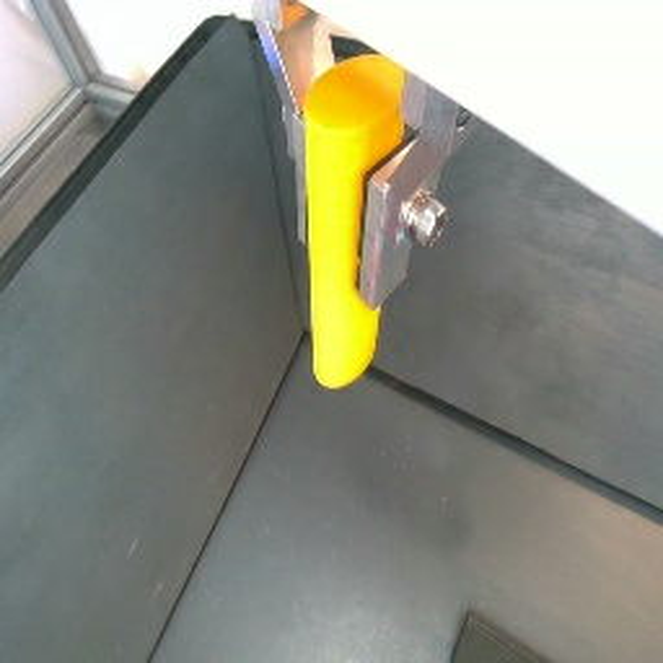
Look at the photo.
> From this vantage point, how far off is pixel 646,280?
Close to 29.4 centimetres.
> How far is pixel 449,224 located from pixel 646,280?
14.5 centimetres or so.
> what depth is pixel 174,521 at
33.5 centimetres.
